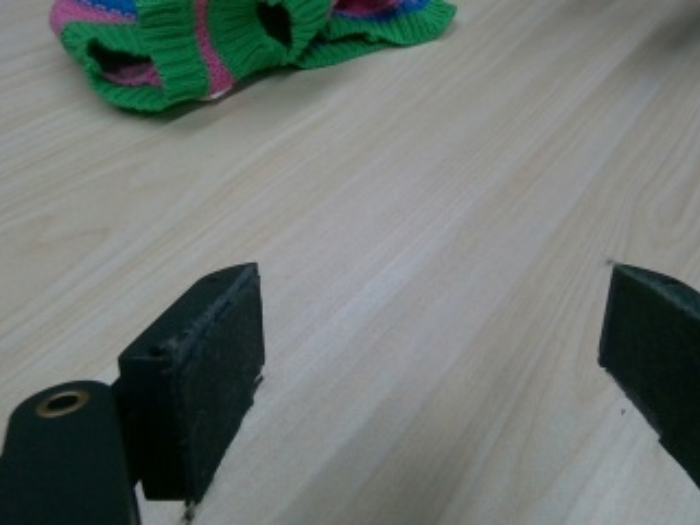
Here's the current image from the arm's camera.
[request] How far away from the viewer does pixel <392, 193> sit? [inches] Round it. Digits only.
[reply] 8
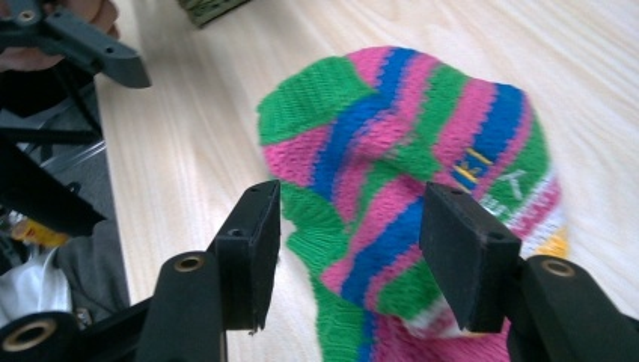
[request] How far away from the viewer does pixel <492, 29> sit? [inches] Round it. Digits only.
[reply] 8
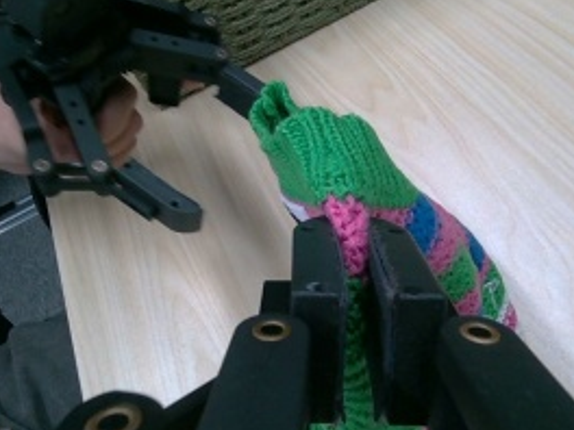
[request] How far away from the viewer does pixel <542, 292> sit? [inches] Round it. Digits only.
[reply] 9
